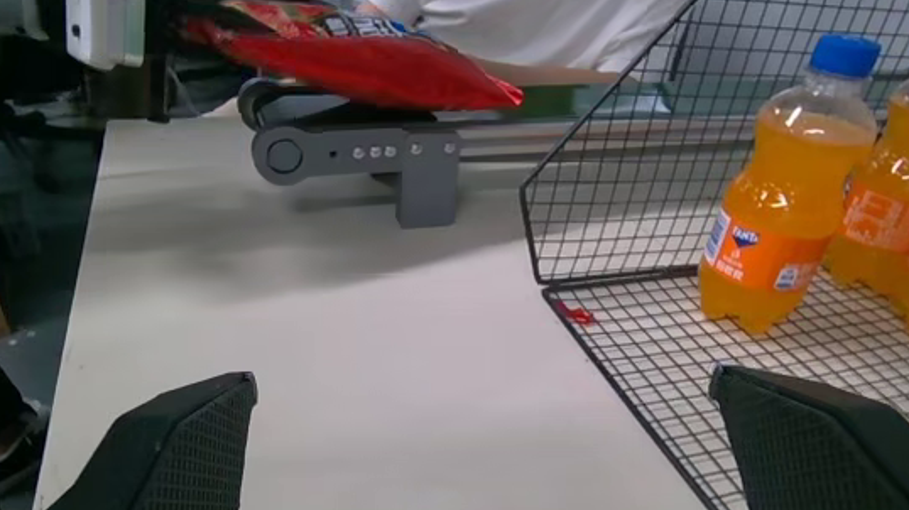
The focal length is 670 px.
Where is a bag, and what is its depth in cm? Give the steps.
Location: (357, 56)
Edge pixels: (206, 8), (516, 105)
Apparent size = √((516 − 206)² + (105 − 8)²) = 325 px
Physical size ≈ 20.4 cm
Distance from the camera = focal length × physical size ÷ apparent size = 670 × 20.4 ÷ 325 = 42.1 cm
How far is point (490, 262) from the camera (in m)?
0.454
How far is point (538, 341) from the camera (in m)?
0.383
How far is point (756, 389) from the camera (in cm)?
9.1
